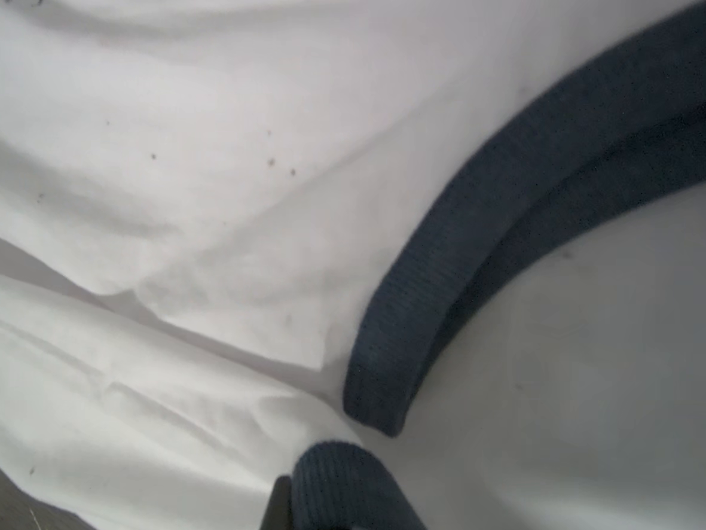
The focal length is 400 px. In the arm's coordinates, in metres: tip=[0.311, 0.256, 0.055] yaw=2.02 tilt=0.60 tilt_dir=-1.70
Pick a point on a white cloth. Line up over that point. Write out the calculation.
White cloth: pixel (97, 130)
Where the gripper would land: (357, 426)
Error right in the image ≈ -0.094 m
Error up in the image ≈ 0.086 m
Image right, in the arm's axes = (cos(yaw), sin(yaw)) = (cos(2.02), sin(2.02)) = (-0.434, 0.901)
Image up, in the arm's axes = (-sin(yaw), cos(yaw)) = (-0.901, -0.434)
Move = error right × image right + error up × image up = -0.094 × (-0.434, 0.901) + 0.086 × (-0.901, -0.434) = (-0.037, -0.122) m
Goal = tip + move = (0.311, 0.256) + (-0.037, -0.122) = (0.274, 0.134) m
Distance to move = √((-0.037)² + (-0.122)²) = 0.127 m
Lined up to begin with (within 0.02 m)? 0.127 ≥ 0.02, so no
